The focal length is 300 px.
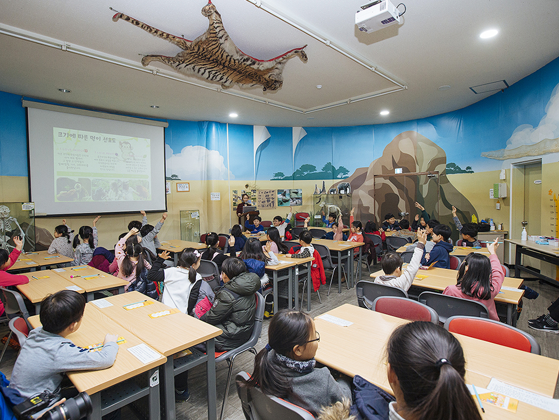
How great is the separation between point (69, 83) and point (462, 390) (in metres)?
6.78

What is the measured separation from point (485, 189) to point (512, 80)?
2511mm

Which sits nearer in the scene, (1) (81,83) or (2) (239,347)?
(2) (239,347)

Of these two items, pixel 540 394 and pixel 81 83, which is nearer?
pixel 540 394

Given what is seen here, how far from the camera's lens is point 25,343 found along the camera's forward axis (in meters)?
1.59

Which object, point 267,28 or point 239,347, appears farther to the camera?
point 267,28

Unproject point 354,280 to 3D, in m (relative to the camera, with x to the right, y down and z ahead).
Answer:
(1.52, 1.42, 6.07)

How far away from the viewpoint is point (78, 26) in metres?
3.62

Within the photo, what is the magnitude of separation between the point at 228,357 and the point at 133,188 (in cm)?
617

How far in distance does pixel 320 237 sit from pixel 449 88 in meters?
4.36

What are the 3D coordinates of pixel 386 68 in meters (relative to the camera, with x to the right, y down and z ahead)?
(1.86, -2.46, 5.23)

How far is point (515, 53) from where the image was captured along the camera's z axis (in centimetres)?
487

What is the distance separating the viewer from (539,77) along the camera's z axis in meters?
5.56

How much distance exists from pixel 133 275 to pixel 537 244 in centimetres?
641

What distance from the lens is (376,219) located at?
374 inches

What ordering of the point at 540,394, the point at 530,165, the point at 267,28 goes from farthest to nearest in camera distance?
the point at 530,165 → the point at 267,28 → the point at 540,394

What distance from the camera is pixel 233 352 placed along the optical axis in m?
2.39

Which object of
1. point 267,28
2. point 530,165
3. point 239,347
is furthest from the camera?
point 530,165

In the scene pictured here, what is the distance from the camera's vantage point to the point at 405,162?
9.01 meters

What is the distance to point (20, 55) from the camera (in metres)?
4.19

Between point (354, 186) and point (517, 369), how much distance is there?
27.5ft

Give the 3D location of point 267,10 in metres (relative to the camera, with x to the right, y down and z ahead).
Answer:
(-0.14, -2.28, 3.42)

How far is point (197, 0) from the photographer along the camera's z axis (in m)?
3.25
